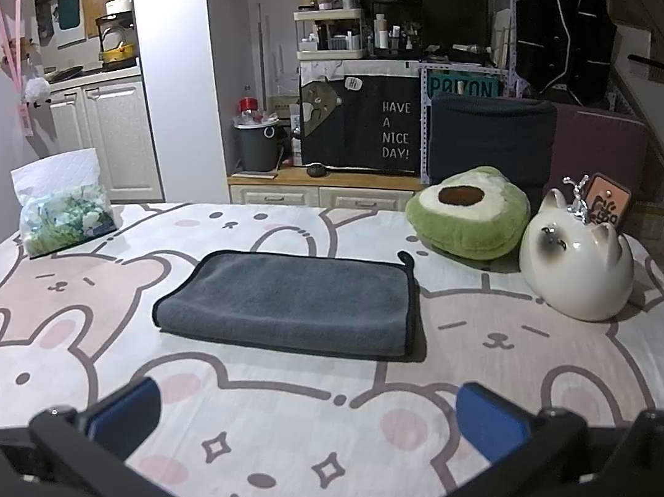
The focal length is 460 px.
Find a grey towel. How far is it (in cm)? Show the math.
Position in the image: (328, 306)
Opposite edges: (157, 302), (414, 305)
Size in pixels = √((414 - 157)² + (305 - 302)²) = 257 px
True size ≈ 29.9 cm
Depth = focal length · true size / size in pixels = 460 · 29.9 / 257 = 53.5 cm
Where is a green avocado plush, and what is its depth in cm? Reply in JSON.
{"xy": [476, 217], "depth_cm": 56.7}
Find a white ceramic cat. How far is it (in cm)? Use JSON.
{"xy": [575, 262], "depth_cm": 47.1}
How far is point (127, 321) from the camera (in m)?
0.547
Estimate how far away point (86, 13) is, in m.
2.451
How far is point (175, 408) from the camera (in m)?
0.423
